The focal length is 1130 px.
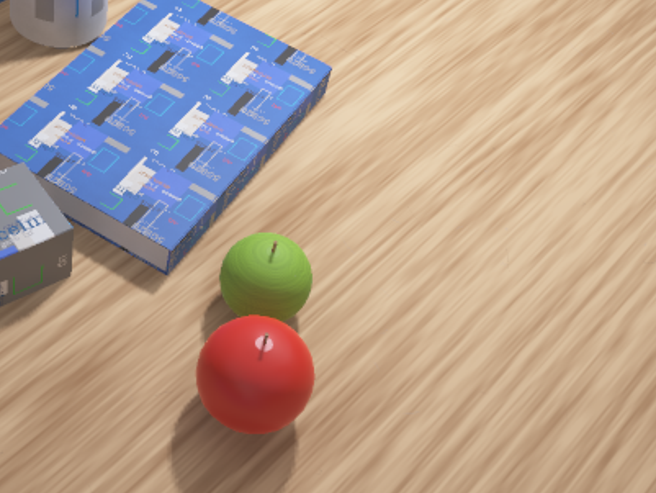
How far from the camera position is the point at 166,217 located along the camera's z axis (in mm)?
809

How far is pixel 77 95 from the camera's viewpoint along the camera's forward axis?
34.21 inches

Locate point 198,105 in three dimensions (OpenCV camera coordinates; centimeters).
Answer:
(-10.2, -11.1, 88.9)

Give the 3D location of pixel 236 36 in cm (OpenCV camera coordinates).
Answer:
(-7.7, -17.5, 95.1)

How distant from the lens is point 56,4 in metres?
0.90

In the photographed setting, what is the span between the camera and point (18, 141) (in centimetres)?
82.6

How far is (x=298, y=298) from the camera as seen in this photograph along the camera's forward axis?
77.3 centimetres

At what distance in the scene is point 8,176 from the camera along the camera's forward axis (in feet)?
2.53

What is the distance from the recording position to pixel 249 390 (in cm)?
69.4

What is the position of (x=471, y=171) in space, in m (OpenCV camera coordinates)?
(0.117, -0.061, 0.948)

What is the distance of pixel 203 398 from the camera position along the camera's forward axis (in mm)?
715

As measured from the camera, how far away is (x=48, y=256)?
758 millimetres

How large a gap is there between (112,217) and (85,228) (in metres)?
0.04
